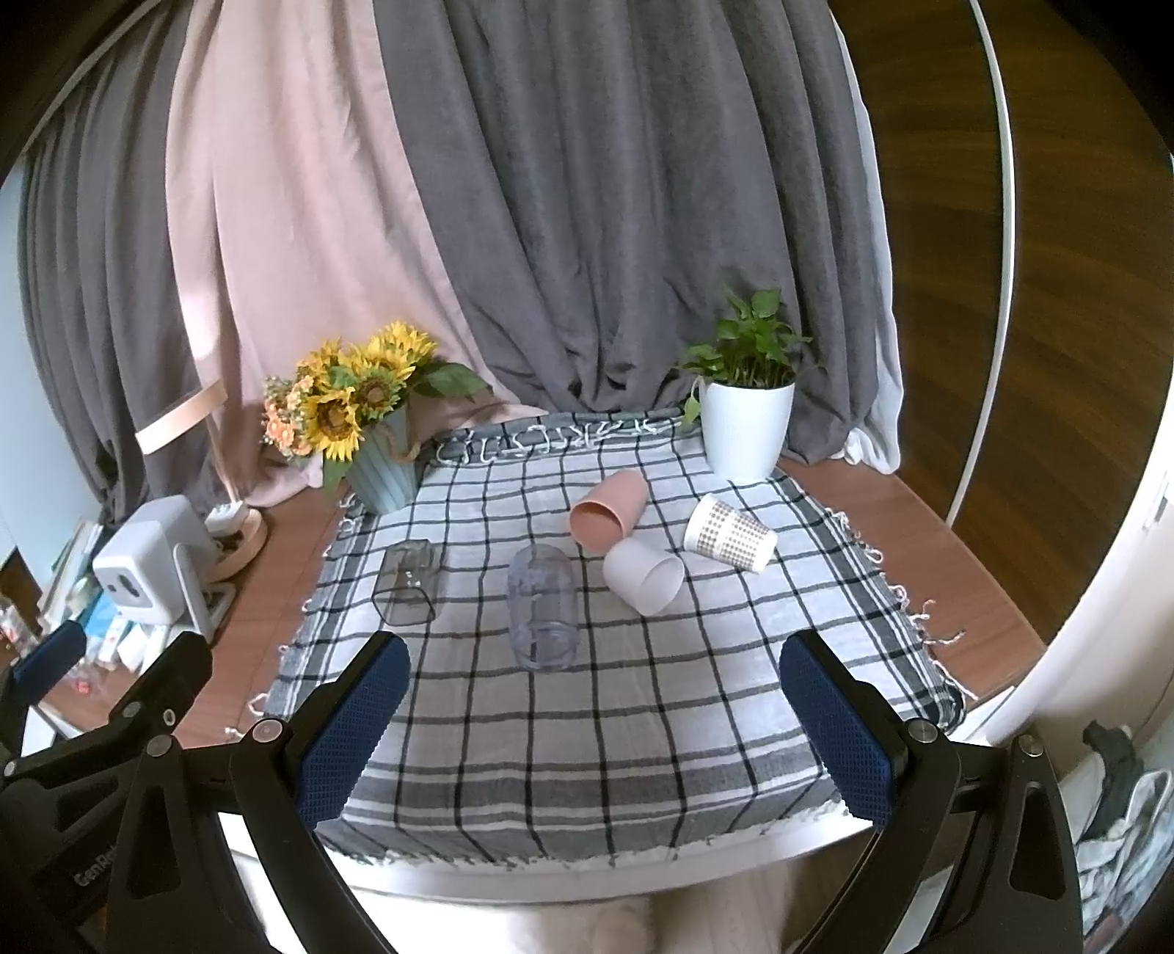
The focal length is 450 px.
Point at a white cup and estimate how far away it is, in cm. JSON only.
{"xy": [644, 579], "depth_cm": 45.3}
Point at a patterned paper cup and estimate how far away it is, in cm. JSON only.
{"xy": [729, 531], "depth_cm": 47.7}
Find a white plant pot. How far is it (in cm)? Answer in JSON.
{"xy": [745, 434], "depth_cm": 59.2}
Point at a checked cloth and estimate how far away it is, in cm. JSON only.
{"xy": [587, 734], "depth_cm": 35.3}
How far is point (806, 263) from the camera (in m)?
0.526
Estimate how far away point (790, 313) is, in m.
0.592
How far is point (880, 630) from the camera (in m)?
0.394
